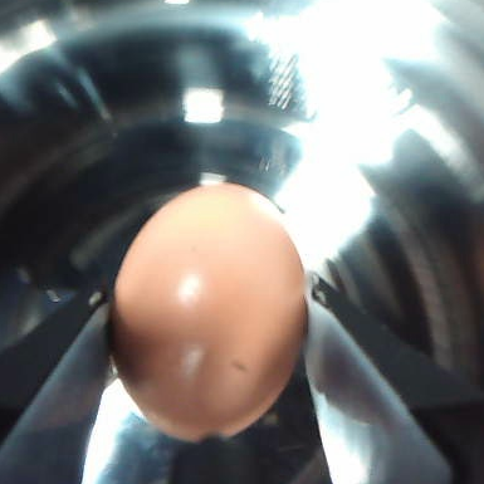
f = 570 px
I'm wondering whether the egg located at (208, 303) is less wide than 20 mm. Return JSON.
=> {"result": false}
